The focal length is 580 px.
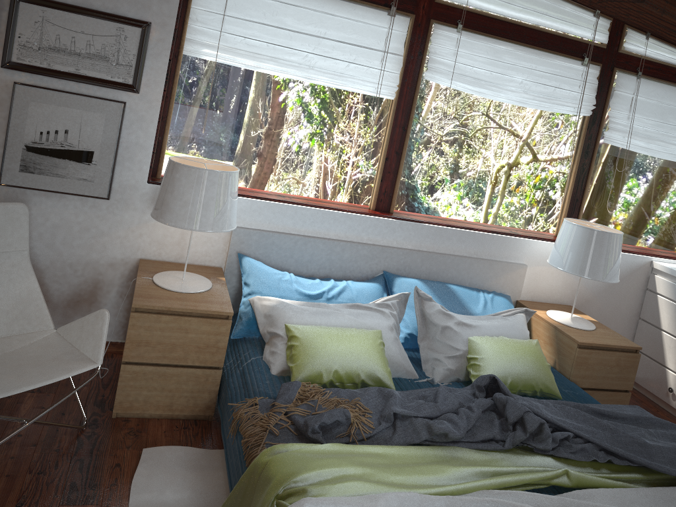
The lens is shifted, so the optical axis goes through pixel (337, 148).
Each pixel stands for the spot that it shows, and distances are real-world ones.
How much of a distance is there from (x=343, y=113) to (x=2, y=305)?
6.31 feet

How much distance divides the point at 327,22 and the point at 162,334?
1828mm

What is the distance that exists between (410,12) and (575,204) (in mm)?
1740

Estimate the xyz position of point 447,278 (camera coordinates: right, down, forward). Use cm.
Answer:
(67, 79, 349)

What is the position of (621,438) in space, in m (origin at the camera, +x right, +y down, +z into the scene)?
(1.11, 1.13, 2.25)

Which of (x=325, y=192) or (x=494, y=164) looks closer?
(x=325, y=192)

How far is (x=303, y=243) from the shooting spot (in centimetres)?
321

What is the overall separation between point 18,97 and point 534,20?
2.91 metres

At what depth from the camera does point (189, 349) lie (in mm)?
2497

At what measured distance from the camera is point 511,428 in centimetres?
217

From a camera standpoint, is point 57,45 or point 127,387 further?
point 57,45

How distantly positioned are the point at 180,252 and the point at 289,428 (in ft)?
4.19

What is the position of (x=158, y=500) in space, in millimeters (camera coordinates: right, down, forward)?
(-633, 1237, 2026)

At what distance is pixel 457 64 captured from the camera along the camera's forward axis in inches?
137

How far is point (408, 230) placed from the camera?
3.42 meters

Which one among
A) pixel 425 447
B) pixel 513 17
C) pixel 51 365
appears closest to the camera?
pixel 425 447

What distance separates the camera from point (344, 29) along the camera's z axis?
3272mm

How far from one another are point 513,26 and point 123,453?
3049mm

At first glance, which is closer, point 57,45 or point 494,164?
point 57,45

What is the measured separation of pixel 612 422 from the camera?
237 centimetres

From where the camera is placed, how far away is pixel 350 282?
10.3 ft

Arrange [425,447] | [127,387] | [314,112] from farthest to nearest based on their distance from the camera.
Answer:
[314,112]
[127,387]
[425,447]

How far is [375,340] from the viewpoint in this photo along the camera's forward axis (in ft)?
8.63
